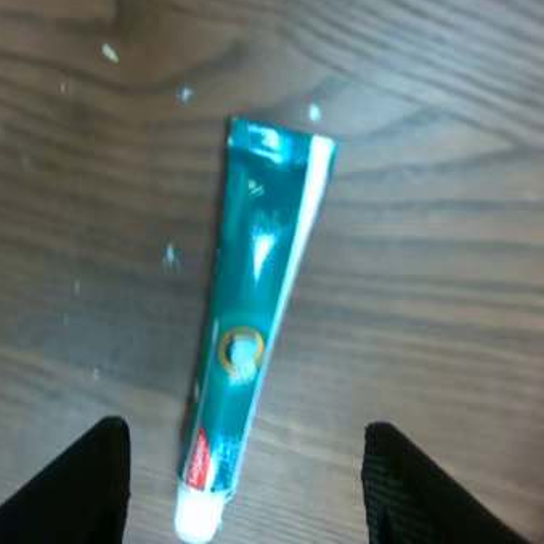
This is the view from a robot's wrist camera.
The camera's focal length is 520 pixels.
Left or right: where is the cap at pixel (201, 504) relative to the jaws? left
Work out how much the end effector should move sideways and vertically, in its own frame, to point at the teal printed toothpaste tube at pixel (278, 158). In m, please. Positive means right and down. [0.009, -0.028]
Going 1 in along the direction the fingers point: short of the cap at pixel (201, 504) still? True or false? True.
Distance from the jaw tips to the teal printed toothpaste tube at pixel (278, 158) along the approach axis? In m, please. 0.090
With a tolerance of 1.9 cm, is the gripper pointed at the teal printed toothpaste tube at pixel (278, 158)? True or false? False.
